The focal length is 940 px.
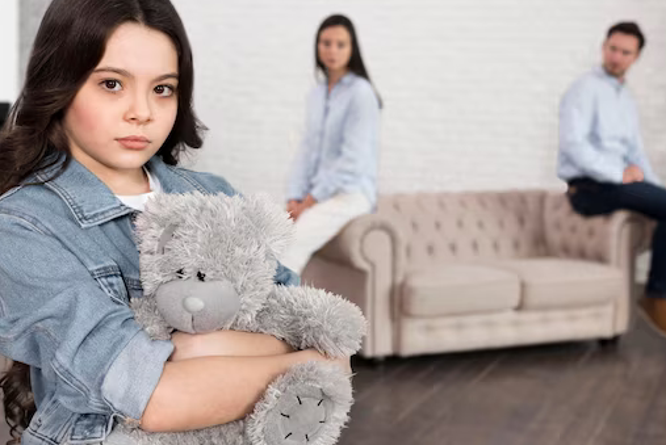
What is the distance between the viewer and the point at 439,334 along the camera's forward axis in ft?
14.7

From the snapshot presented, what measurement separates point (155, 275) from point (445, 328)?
3.56 metres

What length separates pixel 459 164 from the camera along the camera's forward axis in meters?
7.06

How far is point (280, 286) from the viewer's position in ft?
3.81

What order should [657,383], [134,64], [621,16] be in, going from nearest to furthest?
[134,64] < [657,383] < [621,16]

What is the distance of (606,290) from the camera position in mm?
4766

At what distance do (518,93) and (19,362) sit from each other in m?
6.03

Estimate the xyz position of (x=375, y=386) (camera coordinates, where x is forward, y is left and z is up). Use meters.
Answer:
(4.02, -0.18, -0.70)

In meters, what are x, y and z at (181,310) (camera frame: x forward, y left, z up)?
(1.03, 0.16, -0.10)

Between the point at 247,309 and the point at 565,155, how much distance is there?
13.6 feet

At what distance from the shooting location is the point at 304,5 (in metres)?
7.45

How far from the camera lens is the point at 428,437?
3390 millimetres

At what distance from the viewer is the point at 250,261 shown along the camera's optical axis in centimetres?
107

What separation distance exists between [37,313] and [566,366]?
380cm

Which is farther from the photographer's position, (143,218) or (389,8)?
(389,8)

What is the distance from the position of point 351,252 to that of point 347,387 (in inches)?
126

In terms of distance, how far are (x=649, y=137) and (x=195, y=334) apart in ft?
19.9

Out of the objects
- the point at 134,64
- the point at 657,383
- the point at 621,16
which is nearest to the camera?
the point at 134,64

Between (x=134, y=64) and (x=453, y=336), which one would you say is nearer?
(x=134, y=64)

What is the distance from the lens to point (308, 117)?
176 inches

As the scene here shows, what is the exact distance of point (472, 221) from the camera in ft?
16.7

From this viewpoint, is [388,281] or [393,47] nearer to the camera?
[388,281]

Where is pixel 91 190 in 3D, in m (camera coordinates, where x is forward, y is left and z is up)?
(1.10, 0.28, 0.04)
